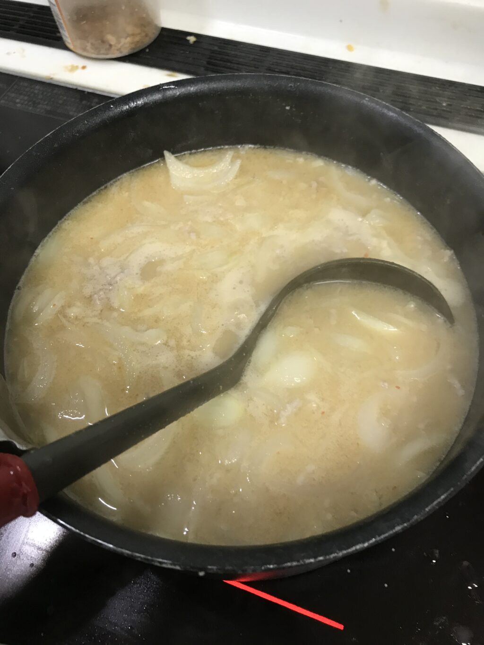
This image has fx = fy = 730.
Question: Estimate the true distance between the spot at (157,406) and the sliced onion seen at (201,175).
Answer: Approximately 17.5 cm.

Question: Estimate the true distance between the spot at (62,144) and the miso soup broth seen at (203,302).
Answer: Approximately 10.1 cm.

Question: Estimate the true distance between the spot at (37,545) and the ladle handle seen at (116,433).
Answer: Approximately 10.5 cm.

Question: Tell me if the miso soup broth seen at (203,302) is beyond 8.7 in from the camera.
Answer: Yes.

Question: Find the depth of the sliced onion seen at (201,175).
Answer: Close to 39.2 cm.

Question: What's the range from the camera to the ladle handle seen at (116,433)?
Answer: Looks like 24.1 cm.

